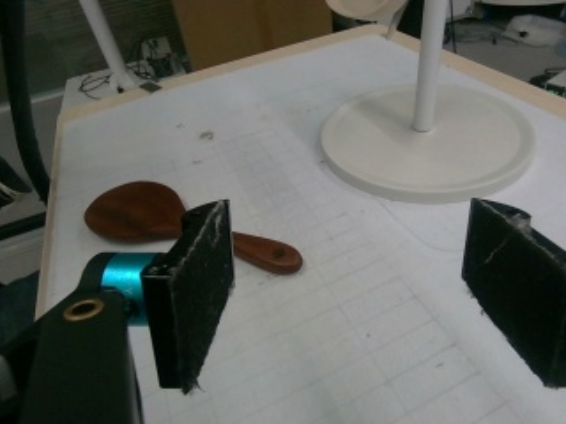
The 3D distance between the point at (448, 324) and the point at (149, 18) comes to 267cm.
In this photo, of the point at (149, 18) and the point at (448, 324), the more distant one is the point at (149, 18).
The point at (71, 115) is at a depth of 58cm.
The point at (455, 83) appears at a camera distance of 47cm.
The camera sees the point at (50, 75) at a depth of 264cm.
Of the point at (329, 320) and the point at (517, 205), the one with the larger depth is the point at (517, 205).
